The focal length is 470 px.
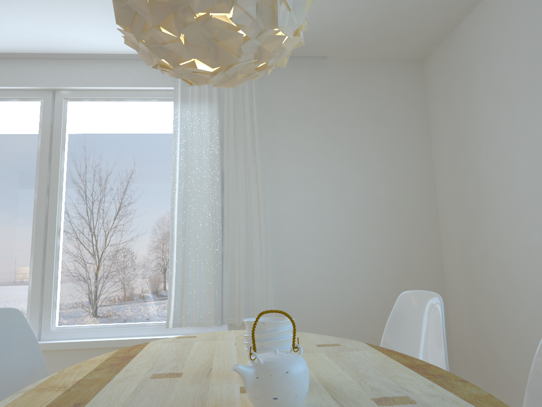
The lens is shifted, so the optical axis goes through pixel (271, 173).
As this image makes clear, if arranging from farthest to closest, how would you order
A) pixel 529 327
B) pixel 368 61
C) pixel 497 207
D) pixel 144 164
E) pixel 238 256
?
pixel 368 61 > pixel 144 164 > pixel 238 256 > pixel 497 207 > pixel 529 327

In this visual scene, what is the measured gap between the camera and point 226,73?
1.40 metres

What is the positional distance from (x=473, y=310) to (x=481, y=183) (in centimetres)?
89

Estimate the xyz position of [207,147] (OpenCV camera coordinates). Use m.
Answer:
(-0.49, -0.21, 3.63)

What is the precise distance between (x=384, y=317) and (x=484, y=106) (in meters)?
1.71

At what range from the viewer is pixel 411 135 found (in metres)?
3.89

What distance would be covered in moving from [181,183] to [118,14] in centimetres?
230

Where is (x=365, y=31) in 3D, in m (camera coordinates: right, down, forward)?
(0.70, -1.05, 3.45)

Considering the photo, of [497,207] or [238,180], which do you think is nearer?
[497,207]

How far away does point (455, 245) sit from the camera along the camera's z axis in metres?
3.50

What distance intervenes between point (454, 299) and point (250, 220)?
1.65 metres

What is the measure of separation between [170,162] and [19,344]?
6.55 feet

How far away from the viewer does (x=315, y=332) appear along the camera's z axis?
11.5 ft

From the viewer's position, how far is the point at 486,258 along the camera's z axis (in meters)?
3.09

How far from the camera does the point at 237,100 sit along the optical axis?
3.75 meters

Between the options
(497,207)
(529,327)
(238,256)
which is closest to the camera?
(529,327)

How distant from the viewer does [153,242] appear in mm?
3627

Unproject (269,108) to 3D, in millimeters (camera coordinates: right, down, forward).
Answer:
(-15, -529, 3820)

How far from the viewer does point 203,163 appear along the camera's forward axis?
3607 mm

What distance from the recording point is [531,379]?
1476mm

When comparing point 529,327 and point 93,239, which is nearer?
point 529,327

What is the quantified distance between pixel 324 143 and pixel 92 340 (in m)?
2.27

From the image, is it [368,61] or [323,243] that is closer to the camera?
[323,243]
